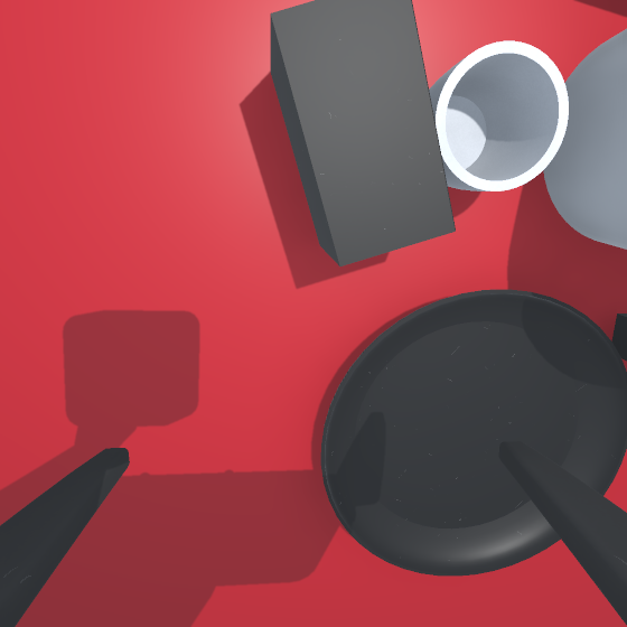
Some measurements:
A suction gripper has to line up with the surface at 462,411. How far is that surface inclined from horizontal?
Roughly 0°.
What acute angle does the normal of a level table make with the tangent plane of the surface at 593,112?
Roughly 4°.
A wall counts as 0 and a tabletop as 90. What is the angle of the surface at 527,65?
Roughly 1°.
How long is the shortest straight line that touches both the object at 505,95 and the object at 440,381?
Roughly 0.049 m.
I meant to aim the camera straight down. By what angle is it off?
Roughly 16°.
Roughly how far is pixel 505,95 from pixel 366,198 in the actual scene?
Roughly 0.090 m.
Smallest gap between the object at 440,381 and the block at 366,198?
Roughly 0.040 m.
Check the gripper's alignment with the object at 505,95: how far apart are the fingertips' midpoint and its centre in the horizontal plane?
Roughly 0.125 m.
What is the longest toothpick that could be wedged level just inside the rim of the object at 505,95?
Roughly 0.043 m.
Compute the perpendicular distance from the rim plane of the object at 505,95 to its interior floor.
Roughly 0.047 m.
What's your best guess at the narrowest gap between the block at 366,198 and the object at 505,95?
Roughly 0.004 m.
